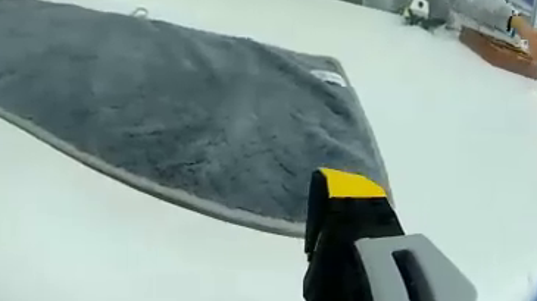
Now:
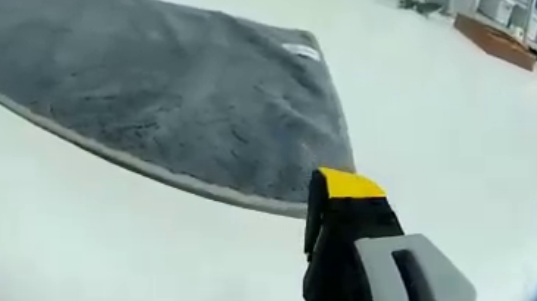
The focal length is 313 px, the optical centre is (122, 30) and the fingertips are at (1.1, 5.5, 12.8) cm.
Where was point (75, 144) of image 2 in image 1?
[126, 183]
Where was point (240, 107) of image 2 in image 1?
[281, 137]
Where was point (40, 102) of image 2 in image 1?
[85, 139]
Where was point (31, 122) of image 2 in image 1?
[79, 162]
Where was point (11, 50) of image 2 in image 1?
[43, 80]
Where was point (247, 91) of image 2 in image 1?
[286, 120]
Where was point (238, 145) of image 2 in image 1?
[287, 178]
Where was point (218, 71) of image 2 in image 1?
[254, 100]
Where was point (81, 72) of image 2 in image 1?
[122, 105]
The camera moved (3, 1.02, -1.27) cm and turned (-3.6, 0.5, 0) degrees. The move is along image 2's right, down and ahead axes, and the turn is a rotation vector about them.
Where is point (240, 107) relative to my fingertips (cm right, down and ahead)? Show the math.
Same point in image 1: (281, 137)
Lens distortion: too large to triangulate
Depth by eye ≈ 24.8 cm
Right of the camera ≈ 10.1 cm
Down from the camera ≈ 6.6 cm
From the fingertips = (right, down, depth) − fingertips = (10.1, 6.6, 24.8) − (1.1, 5.5, 12.8) = (9.0, 1.1, 12.0) cm
Would the fingertips close on that exact spot? no
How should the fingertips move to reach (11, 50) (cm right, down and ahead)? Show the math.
Same point in image 1: (43, 80)
Lens distortion: too large to triangulate
Depth by eye ≈ 32.3 cm
Right of the camera ≈ -12.1 cm
Down from the camera ≈ 2.2 cm
From the fingertips = (right, down, depth) − fingertips = (-12.1, 2.2, 32.3) − (1.1, 5.5, 12.8) = (-13.2, -3.3, 19.5) cm
Would the fingertips close on that exact spot? no
